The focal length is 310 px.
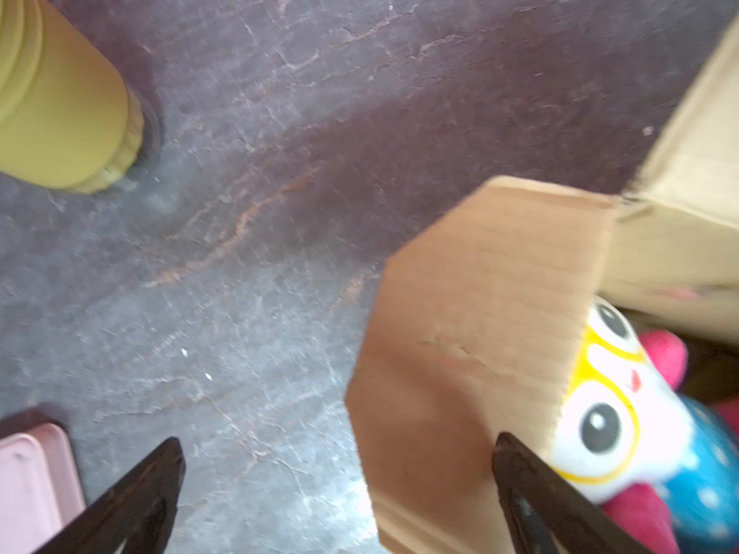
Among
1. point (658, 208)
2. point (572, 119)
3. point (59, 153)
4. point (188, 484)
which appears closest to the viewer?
point (658, 208)

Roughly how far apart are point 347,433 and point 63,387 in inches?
10.06

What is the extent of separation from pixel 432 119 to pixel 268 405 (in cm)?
26.9

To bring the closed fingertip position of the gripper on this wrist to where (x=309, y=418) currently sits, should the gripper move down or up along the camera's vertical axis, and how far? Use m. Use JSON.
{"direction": "down", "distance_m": 0.060}

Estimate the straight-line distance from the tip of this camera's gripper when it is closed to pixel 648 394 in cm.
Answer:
12.6

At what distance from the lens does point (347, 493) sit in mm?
252

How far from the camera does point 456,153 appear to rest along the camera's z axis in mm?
276

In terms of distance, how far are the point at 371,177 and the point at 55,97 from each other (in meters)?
0.218

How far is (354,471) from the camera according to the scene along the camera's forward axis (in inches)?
9.98

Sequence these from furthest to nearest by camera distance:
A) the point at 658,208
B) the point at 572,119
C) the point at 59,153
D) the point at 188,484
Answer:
the point at 572,119 > the point at 188,484 > the point at 59,153 > the point at 658,208

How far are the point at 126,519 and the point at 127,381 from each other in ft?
0.818

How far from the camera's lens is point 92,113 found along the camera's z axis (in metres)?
0.195

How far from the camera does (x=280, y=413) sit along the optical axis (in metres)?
0.255

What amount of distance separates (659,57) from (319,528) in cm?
46.0

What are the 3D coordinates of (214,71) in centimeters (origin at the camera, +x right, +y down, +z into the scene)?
(-14.6, -18.1, 27.8)

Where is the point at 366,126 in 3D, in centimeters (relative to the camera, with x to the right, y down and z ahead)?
(-0.4, -12.4, 27.7)

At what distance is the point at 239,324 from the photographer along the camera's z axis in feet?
0.854

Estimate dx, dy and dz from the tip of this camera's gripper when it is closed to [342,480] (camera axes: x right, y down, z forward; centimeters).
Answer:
(-1.3, 10.4, 15.9)

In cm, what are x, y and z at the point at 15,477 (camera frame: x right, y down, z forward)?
(-27.7, 14.7, 21.7)

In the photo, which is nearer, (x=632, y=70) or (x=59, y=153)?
(x=59, y=153)

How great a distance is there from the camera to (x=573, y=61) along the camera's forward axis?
0.935 feet

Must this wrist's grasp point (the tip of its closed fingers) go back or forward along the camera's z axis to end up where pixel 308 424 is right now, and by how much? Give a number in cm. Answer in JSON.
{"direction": "forward", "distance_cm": 16.2}

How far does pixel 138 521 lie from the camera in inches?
2.74

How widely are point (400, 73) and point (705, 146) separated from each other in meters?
0.237

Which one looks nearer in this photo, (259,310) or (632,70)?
(259,310)

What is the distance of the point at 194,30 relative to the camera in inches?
11.06

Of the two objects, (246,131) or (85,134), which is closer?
(85,134)
